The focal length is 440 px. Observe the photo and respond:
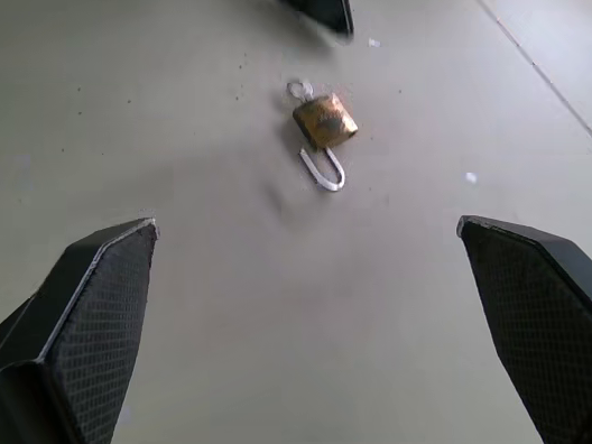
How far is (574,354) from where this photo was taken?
0.067 meters

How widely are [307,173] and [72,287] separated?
0.155m

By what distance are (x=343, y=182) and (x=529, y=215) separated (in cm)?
10.1

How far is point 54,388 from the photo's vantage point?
5.7cm

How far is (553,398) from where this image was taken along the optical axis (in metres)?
0.071

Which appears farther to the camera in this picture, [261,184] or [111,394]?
[261,184]

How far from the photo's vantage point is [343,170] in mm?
217

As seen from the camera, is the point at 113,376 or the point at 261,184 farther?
the point at 261,184

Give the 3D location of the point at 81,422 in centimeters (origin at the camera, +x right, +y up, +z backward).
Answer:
(-3.1, -2.9, -6.2)

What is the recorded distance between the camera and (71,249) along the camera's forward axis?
7.6 cm

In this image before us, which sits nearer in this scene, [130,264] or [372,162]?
[130,264]

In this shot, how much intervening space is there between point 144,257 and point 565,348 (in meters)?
0.077

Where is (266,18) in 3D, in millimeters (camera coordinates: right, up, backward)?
(-17, 116, -247)

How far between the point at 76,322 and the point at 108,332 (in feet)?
0.034

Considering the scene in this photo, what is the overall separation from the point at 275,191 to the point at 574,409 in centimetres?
15.1

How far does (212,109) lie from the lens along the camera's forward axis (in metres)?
0.214

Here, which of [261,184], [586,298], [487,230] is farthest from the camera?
[261,184]

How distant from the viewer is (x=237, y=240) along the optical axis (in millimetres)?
187

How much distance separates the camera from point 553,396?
0.234 feet

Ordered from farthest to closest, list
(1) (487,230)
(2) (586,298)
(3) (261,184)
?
(3) (261,184) → (1) (487,230) → (2) (586,298)

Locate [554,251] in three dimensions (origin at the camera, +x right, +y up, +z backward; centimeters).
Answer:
(4.3, -0.5, -7.6)

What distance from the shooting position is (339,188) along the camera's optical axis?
0.211 metres

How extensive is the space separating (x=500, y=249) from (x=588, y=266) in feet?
0.056
